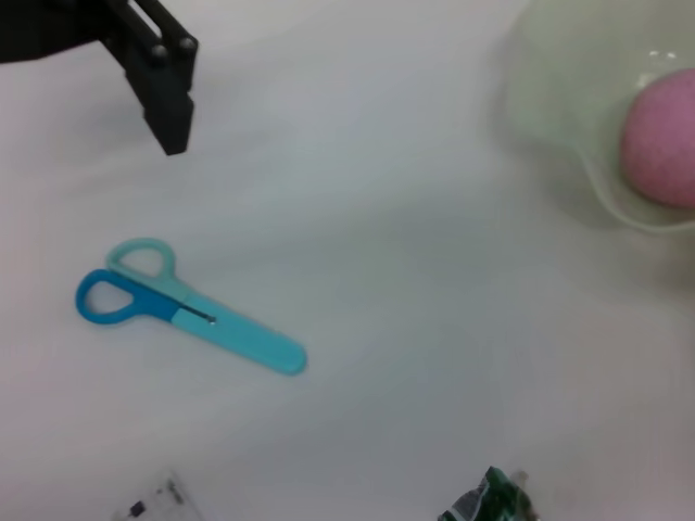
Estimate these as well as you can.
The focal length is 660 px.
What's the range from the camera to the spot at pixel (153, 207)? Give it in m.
0.366
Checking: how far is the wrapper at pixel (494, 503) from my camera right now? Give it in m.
0.236
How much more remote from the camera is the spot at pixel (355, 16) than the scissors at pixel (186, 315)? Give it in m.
0.135
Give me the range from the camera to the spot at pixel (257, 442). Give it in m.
0.282
